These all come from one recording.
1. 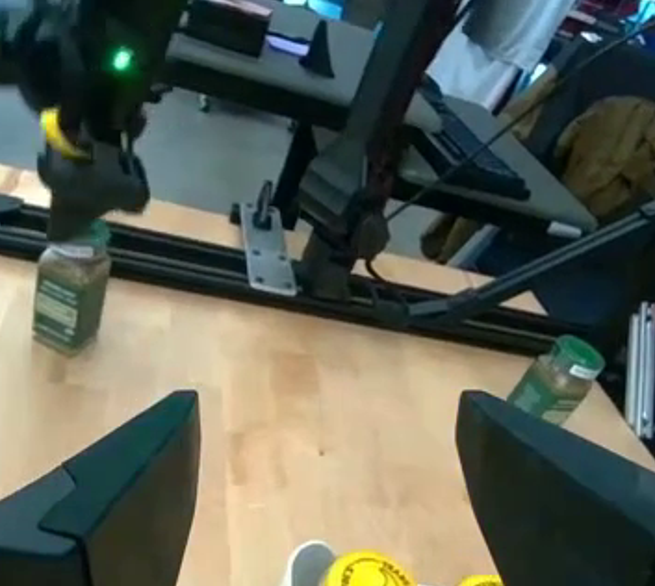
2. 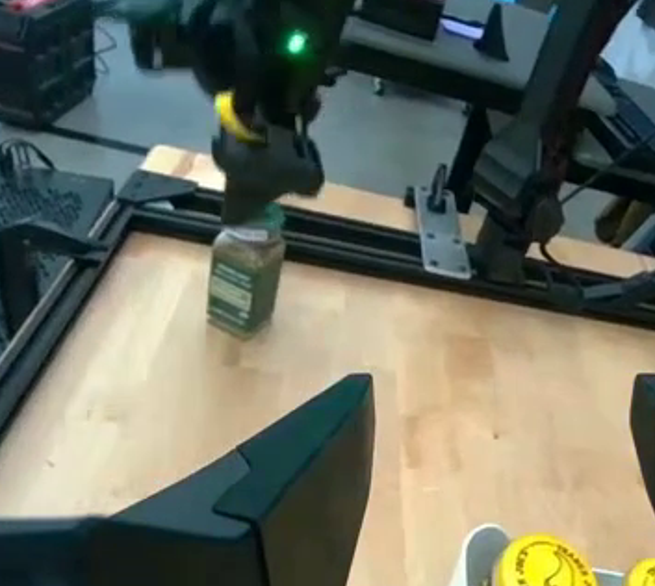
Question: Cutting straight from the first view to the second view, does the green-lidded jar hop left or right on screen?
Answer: right

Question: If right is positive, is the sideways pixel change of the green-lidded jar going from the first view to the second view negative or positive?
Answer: positive

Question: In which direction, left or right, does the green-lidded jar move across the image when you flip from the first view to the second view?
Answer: right

